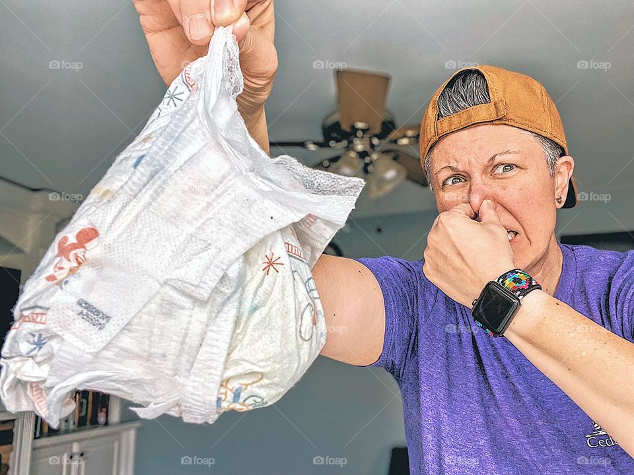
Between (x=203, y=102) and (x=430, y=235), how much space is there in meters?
0.48

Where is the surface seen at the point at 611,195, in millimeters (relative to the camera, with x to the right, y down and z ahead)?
(1991, -284, 3881)

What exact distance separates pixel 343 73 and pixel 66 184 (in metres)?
1.95

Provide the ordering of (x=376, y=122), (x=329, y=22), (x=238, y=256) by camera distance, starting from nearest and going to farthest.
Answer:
(x=238, y=256)
(x=329, y=22)
(x=376, y=122)

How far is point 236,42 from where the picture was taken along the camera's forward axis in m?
0.76

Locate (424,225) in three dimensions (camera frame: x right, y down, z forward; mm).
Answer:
(835, -90, 4465)

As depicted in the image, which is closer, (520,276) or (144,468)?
(520,276)

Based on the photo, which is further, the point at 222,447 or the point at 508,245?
the point at 222,447

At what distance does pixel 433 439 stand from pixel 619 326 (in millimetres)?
366

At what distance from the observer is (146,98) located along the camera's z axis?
3.13 meters

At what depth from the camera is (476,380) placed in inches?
38.8

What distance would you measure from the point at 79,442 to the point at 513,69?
3.52 metres

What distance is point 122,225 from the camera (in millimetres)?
595

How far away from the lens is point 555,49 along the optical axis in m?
2.80

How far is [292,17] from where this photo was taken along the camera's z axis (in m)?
2.65

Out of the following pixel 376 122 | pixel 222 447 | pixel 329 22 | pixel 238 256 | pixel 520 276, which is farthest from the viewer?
pixel 222 447

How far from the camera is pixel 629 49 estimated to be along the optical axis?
2781 millimetres

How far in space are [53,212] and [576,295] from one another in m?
3.47

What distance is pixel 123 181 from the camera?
0.62m

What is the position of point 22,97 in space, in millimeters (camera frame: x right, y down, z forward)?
(-1500, -711, 2918)

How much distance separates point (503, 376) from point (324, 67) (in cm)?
232

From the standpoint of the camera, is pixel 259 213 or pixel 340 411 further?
pixel 340 411

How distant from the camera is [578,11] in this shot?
2559mm
